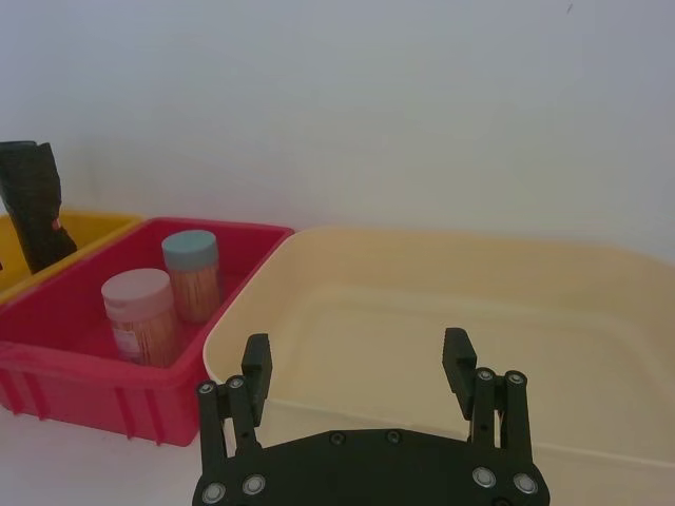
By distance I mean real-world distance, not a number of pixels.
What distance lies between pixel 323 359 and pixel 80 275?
0.771 ft

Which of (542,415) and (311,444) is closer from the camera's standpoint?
(311,444)

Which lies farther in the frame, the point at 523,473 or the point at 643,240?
the point at 643,240

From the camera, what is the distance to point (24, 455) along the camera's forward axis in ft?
0.933

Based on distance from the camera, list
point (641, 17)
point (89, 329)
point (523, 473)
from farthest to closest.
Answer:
point (89, 329), point (641, 17), point (523, 473)

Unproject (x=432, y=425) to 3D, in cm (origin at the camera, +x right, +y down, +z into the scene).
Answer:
(6.9, 12.8, 30.7)

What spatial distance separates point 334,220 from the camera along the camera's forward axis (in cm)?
46.6

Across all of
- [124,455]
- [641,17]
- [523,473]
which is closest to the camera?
[523,473]

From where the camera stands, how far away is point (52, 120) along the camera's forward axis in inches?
19.33

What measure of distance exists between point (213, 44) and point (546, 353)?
437 millimetres

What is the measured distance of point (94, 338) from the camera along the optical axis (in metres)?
0.382

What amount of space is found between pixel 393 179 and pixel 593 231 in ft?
0.661

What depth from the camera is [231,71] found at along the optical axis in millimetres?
423

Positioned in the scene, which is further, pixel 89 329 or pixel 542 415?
pixel 89 329

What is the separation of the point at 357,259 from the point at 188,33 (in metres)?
0.288

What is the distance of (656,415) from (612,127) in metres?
0.240

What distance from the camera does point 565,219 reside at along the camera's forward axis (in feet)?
1.325

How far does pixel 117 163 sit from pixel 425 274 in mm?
387

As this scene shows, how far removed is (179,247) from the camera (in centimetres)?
37.5

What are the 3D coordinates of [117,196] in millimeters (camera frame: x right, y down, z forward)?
(-279, -71, 518)

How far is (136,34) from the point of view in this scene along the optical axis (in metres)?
0.428

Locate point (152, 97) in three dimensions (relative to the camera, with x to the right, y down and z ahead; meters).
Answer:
(-0.207, -0.172, 0.455)

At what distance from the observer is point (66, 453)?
286mm
